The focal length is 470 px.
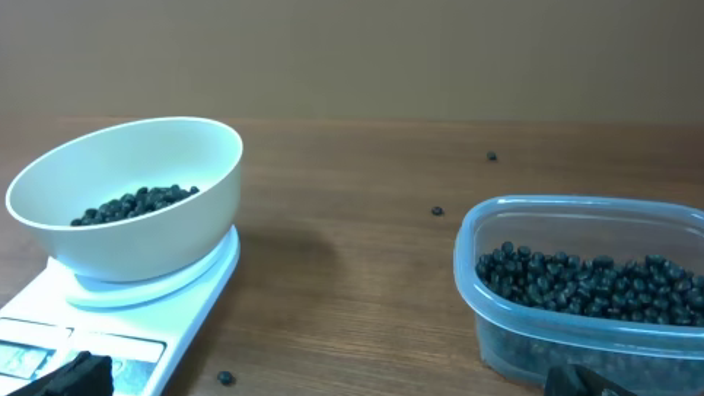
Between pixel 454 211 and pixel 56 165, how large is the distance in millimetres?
342

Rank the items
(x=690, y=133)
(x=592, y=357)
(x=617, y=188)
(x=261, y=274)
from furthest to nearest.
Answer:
1. (x=690, y=133)
2. (x=617, y=188)
3. (x=261, y=274)
4. (x=592, y=357)

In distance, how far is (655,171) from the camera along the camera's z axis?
1.582 ft

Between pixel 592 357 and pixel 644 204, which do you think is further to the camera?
pixel 644 204

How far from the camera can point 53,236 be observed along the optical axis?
0.906 feet

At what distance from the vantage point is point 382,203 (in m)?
0.464

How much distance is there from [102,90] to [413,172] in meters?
0.494

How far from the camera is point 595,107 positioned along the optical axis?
56.8cm

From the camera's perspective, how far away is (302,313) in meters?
0.345

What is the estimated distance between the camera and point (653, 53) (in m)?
0.526

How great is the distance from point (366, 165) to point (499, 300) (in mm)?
303

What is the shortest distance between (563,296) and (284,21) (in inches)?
17.75

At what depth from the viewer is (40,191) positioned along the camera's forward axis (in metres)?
0.348

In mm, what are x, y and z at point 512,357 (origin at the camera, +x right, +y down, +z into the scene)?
(92, 92, 273)

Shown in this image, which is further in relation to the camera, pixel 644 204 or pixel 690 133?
pixel 690 133

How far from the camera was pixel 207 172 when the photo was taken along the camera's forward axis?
409 mm

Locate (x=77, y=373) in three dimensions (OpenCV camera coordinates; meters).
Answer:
(-0.050, 0.032, 0.082)

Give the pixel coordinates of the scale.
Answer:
(86, 345)

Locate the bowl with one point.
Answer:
(137,207)
